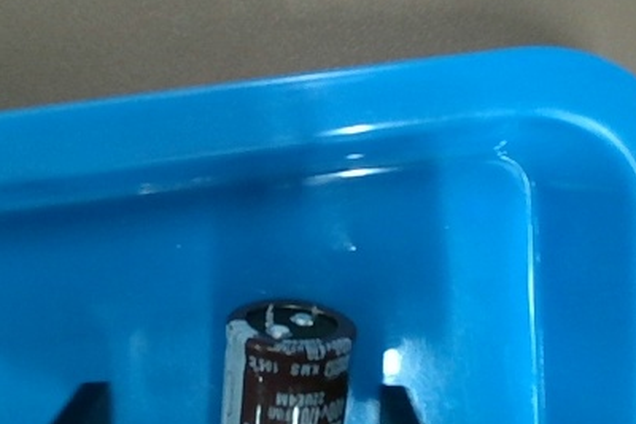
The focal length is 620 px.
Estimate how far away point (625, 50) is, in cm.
14.8
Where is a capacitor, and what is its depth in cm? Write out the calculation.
Position in the image: (288, 346)
Edge pixels: (223, 414), (344, 420)
Apparent span = sqrt((344 - 223)**2 + (420 - 414)**2) = 121 px
Real span ~ 2.7 cm
Distance = focal length * real span / apparent span = 620 * 2.7 / 121 = 13.8 cm
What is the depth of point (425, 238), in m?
0.15
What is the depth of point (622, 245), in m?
0.13
